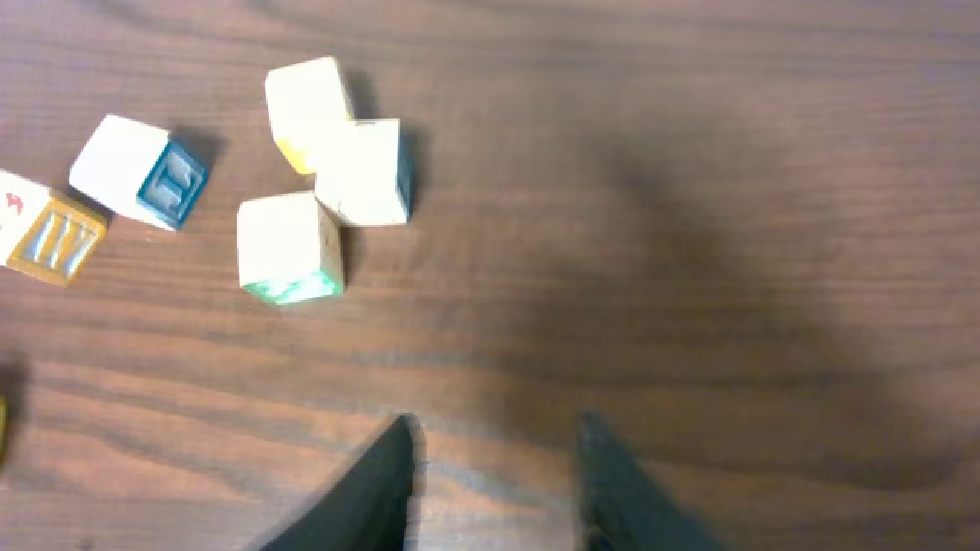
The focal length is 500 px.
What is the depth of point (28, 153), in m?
0.233
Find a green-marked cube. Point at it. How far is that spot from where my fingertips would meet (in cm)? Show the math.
Where the fingertips would meet: pixel (484, 455), depth ≈ 9.5 cm
Green-marked cube: pixel (291, 265), depth ≈ 17.5 cm
Forward = object depth - fingertip depth = 17.5 - 9.5 = 8.0 cm
Right of the fingertips ≈ -6.8 cm
Down from the fingertips ≈ -3.8 cm
Distance = sqrt(forward^2 + right^2 + down^2) = sqrt(8.0^2 + (-6.8)^2 + (-3.8)^2) = 11.2 cm
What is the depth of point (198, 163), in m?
0.216
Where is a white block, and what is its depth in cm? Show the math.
Position in the image: (365, 173)
Edge pixels: (364, 121), (364, 225)
Size in pixels = 225 - 121 = 104 px
True size ≈ 4.1 cm
Depth = focal length * true size / size in pixels = 500 * 4.1 / 104 = 19.7 cm
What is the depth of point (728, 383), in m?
0.186
